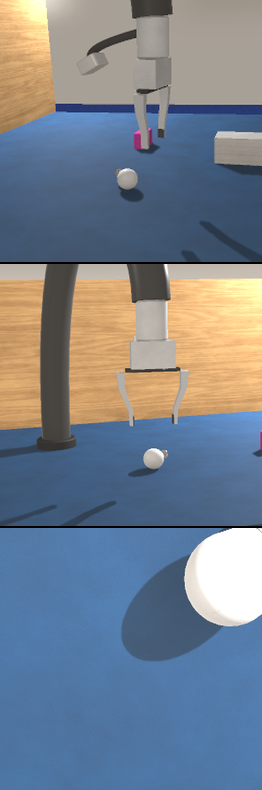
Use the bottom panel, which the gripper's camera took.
In this image, which is closer: the bulb @ x=242, y=565 or pixel x=251, y=737?

The bulb @ x=242, y=565.

Pixel x=167, y=708 is how far from the camera? No need to be exact.

0.24m.

distance from camera to pixel x=87, y=662? No need to be exact.

0.24m.

